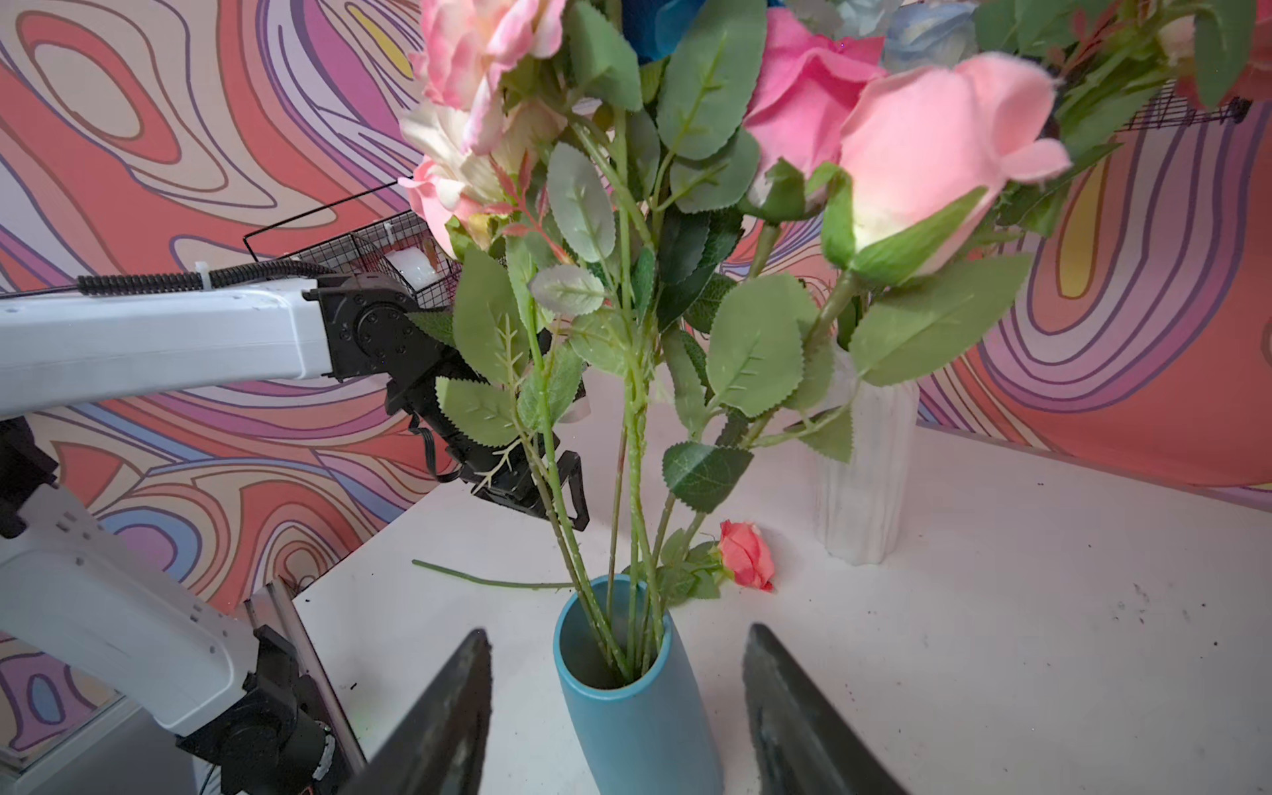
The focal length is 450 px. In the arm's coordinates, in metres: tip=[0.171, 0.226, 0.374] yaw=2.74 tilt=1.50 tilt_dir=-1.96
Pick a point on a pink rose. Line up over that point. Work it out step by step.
Pink rose: at (744, 550)
Where the gripper would land: below the picture
Error right in the picture ≈ 0.082 m
Error up in the picture ≈ 0.292 m
Picture right, in the arm's axes = (cos(yaw), sin(yaw)) = (cos(2.74), sin(2.74)) = (-0.920, 0.391)
Picture up, in the arm's axes = (-sin(yaw), cos(yaw)) = (-0.391, -0.920)
Move = error right × picture right + error up × picture up = 0.082 × (-0.920, 0.391) + 0.292 × (-0.391, -0.920) = (-0.190, -0.237) m
Target = tip + move = (0.171, 0.226) + (-0.190, -0.237) = (-0.019, -0.011) m
Distance to move = √((-0.190)² + (-0.237)²) = 0.304 m
Lined up before the move (within 0.02 m)? 0.304 ≥ 0.02, so no
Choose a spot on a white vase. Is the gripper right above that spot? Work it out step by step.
White vase: at (863, 487)
Where the gripper would land: below the picture
Error right in the picture ≈ 0.199 m
Error up in the picture ≈ 0.279 m
Picture right, in the arm's axes = (cos(yaw), sin(yaw)) = (cos(2.74), sin(2.74)) = (-0.920, 0.391)
Picture up, in the arm's axes = (-sin(yaw), cos(yaw)) = (-0.391, -0.920)
Move = error right × picture right + error up × picture up = 0.199 × (-0.920, 0.391) + 0.279 × (-0.391, -0.920) = (-0.292, -0.179) m
Target = tip + move = (0.171, 0.226) + (-0.292, -0.179) = (-0.121, 0.047) m
Distance to move = √((-0.292)² + (-0.179)²) = 0.342 m
Lined up (within 0.02 m)? 0.342 ≥ 0.02, so no
